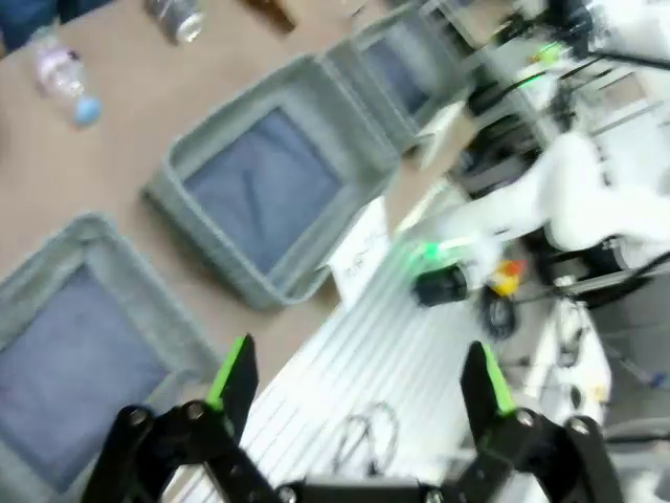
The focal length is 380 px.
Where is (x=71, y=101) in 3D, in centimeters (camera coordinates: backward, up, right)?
(-38.7, 20.6, -34.8)

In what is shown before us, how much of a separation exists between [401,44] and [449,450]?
3.043 ft

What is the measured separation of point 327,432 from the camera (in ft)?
2.079

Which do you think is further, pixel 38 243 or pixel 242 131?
pixel 242 131

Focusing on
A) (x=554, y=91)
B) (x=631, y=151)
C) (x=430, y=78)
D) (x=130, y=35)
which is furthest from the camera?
(x=554, y=91)

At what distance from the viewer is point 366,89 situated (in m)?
0.563

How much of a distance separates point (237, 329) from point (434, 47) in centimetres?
67.9

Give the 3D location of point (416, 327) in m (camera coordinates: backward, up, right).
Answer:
(-0.807, -0.153, 0.177)

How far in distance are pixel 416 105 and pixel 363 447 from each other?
2.269ft

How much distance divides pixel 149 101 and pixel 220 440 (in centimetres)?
49.7

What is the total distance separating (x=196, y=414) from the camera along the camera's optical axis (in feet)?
0.322

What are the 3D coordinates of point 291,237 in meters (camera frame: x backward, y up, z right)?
(-0.518, 0.027, -0.059)

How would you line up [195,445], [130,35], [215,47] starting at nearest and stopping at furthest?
[195,445] → [130,35] → [215,47]

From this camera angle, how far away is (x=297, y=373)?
630mm

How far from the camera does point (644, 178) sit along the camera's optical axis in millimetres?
1363

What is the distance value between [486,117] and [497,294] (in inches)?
42.31

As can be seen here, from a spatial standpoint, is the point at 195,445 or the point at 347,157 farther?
the point at 347,157

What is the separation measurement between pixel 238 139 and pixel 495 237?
57.6 cm

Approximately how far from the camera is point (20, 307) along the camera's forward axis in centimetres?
29.3

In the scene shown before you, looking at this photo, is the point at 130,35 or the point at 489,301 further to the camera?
the point at 489,301

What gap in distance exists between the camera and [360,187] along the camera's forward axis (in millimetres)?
578

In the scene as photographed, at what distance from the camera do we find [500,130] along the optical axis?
77.63 inches

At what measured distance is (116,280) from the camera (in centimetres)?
36.7
